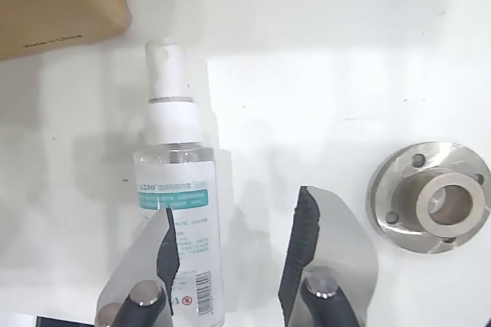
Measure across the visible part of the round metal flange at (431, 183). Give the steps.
Real span ≈ 5.5 cm
Opposite edges: (431, 141), (431, 252)
Apparent span = 252 − 141 = 111 px
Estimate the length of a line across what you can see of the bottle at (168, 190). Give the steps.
Real span ≈ 3.6 cm
Opposite edges: (138, 193), (216, 186)
Apparent span = √((216 − 138)² + (193 − 186)²) = 78 px
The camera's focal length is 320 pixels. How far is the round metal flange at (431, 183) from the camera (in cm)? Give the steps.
Distance = focal length × real span ÷ apparent span = 320 × 5.5 ÷ 111 = 15.9 cm
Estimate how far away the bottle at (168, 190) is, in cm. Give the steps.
Distance = focal length × real span ÷ apparent span = 320 × 3.6 ÷ 78 = 14.8 cm
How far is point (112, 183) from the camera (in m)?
0.184
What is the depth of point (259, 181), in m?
0.172
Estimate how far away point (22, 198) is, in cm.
19.5
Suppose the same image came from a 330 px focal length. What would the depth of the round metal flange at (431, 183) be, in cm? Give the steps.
Distance = focal length × real span ÷ apparent span = 330 × 5.5 ÷ 111 = 16.4 cm
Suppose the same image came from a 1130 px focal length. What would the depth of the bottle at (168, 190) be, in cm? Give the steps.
Distance = focal length × real span ÷ apparent span = 1130 × 3.6 ÷ 78 = 52.2 cm
